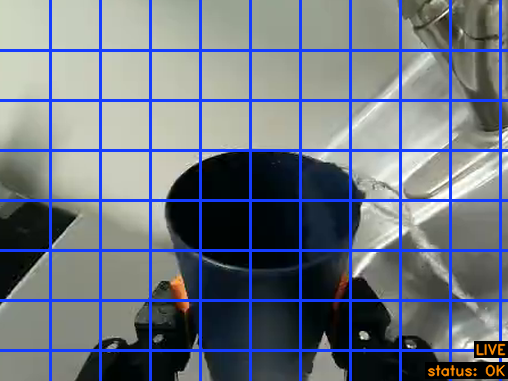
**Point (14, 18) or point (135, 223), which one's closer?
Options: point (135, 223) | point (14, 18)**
point (14, 18)

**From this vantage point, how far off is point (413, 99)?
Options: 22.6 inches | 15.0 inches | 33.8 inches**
15.0 inches

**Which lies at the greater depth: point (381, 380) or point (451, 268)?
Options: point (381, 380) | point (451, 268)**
point (451, 268)

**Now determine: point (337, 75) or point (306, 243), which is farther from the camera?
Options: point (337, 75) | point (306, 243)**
point (337, 75)

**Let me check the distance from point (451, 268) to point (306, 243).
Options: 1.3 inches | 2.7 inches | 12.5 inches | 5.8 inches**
12.5 inches

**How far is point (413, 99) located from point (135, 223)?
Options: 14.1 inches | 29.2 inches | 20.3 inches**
20.3 inches

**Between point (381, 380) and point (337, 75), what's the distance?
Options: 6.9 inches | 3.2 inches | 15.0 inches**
15.0 inches

